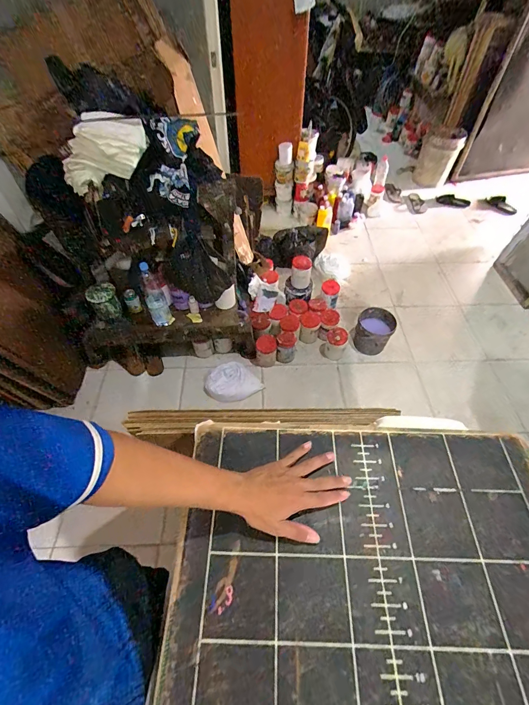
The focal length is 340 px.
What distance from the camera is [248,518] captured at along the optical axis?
48.1 cm

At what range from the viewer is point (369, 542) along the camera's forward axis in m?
0.51

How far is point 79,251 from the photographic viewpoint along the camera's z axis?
1553 mm

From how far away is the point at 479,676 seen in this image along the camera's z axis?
420mm

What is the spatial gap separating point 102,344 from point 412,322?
5.700ft

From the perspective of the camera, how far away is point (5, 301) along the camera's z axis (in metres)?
1.40

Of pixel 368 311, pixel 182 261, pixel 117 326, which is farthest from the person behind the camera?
pixel 368 311

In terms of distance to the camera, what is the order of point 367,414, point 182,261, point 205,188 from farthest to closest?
point 182,261, point 205,188, point 367,414

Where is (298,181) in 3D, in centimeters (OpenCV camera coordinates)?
(24.6, -122.8, 241.6)

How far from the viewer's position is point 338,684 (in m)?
0.42

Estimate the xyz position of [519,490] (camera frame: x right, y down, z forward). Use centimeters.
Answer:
(42.0, 22.7, 55.4)

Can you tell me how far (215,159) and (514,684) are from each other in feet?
5.78

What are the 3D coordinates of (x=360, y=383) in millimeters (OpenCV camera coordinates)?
(506, 162, 1770)

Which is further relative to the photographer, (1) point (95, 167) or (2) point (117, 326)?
(2) point (117, 326)

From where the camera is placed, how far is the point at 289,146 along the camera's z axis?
239.4cm

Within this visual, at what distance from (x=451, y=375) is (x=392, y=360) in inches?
12.62

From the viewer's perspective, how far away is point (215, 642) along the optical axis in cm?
44.4

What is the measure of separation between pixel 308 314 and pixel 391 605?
57.90 inches

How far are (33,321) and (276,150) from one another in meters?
1.96

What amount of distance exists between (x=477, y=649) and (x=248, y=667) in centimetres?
29.6

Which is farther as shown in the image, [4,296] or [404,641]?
[4,296]

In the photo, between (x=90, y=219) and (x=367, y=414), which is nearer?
(x=367, y=414)

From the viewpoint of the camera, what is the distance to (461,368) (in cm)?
182.1
